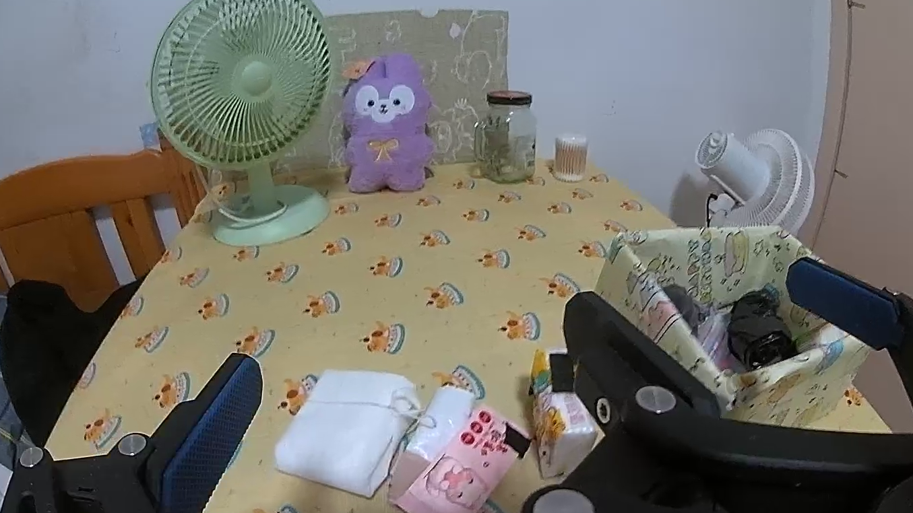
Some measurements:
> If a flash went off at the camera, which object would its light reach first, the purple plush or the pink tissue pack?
The pink tissue pack.
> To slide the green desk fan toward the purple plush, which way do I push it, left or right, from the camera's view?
Right.
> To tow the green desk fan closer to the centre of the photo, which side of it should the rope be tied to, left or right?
Right.
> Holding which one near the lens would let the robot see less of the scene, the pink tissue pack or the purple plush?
The purple plush.
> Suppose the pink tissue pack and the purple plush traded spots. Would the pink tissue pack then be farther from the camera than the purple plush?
Yes.
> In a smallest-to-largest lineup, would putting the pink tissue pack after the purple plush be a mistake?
Yes.
